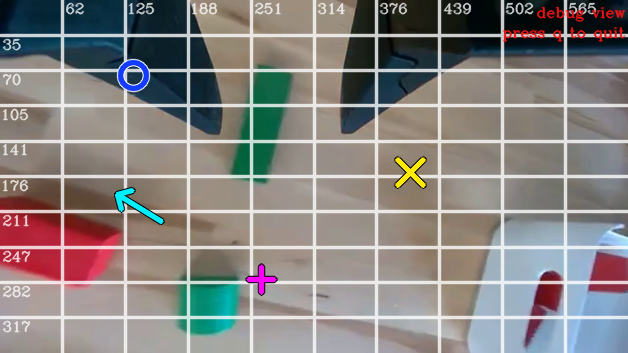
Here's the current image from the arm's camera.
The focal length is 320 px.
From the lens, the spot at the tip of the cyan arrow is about 20.1 centimetres away.
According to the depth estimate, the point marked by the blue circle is 6.6 centimetres from the camera.
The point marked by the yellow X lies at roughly 25.0 centimetres from the camera.
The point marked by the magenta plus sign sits 22.3 centimetres from the camera.
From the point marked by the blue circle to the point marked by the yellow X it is 21.9 centimetres.
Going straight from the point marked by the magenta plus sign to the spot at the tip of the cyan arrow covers 11.0 centimetres.
